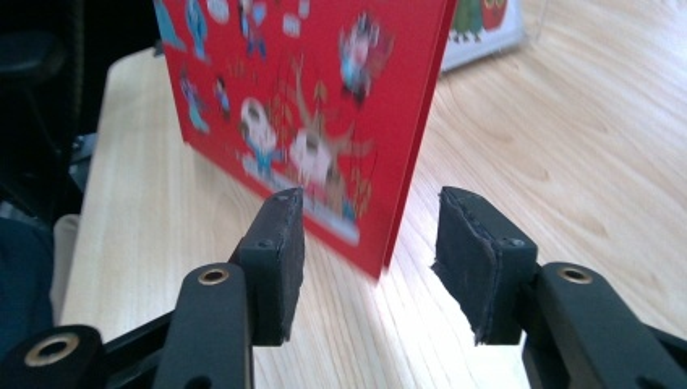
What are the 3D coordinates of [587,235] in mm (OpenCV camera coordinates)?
(148, 25, 211)

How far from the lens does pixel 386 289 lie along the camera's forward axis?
21.5 cm

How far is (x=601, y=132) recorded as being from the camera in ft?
0.842

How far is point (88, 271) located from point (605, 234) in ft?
1.174

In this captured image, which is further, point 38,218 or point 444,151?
point 38,218

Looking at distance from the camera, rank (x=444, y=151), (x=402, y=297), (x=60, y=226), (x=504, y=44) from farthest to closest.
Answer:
(x=60, y=226)
(x=504, y=44)
(x=444, y=151)
(x=402, y=297)

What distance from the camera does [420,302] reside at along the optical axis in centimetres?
20.6

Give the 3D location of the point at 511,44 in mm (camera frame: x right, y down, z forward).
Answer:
(156, -138, 323)

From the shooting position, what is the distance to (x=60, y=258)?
307mm

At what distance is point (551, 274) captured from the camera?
2.62 inches

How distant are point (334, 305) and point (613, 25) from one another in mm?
367

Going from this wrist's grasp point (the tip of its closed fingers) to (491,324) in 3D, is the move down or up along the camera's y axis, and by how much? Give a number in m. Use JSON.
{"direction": "down", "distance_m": 0.021}

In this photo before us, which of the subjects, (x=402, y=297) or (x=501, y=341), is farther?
(x=402, y=297)

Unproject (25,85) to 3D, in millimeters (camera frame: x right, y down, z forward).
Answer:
(-311, -107, 343)

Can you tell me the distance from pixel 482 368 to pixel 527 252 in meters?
0.140

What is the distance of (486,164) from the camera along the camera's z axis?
25.9 cm

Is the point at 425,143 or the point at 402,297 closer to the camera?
the point at 402,297

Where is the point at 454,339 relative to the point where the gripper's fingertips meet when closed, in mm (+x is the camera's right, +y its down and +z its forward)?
(52, 72, 78)

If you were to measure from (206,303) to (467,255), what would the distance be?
0.057 meters

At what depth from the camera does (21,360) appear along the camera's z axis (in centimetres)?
4.9

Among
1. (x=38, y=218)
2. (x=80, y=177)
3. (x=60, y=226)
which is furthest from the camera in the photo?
(x=80, y=177)

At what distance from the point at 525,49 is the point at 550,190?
0.559 ft

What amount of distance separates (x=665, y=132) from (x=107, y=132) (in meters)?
0.500

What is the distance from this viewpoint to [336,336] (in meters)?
0.203

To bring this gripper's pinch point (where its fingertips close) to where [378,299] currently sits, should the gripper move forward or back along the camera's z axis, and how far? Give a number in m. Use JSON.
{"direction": "forward", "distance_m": 0.100}

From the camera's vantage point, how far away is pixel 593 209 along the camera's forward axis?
22.1cm

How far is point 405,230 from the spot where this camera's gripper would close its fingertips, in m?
0.131
